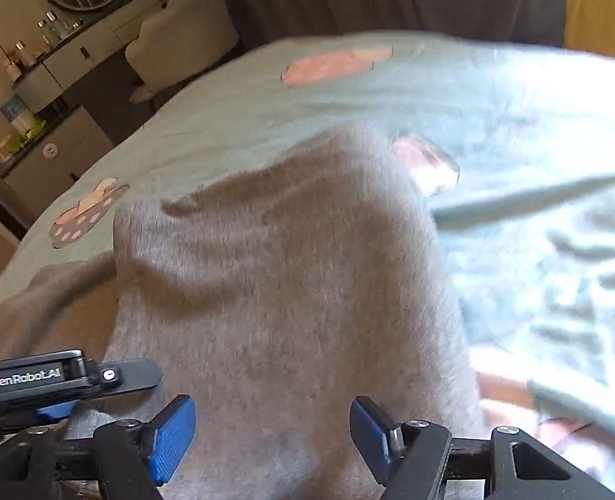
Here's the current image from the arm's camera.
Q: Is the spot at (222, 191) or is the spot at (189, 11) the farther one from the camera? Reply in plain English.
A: The spot at (189, 11) is more distant.
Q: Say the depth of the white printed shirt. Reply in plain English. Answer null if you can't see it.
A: null
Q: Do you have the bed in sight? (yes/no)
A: Yes
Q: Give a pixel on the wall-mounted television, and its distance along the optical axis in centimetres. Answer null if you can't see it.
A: null
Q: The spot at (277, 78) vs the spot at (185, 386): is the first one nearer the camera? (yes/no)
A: No
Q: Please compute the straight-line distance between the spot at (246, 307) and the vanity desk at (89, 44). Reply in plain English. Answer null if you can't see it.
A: Estimated: 141.6 cm.
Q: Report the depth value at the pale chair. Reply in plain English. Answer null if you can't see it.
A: The depth is 112.3 cm.
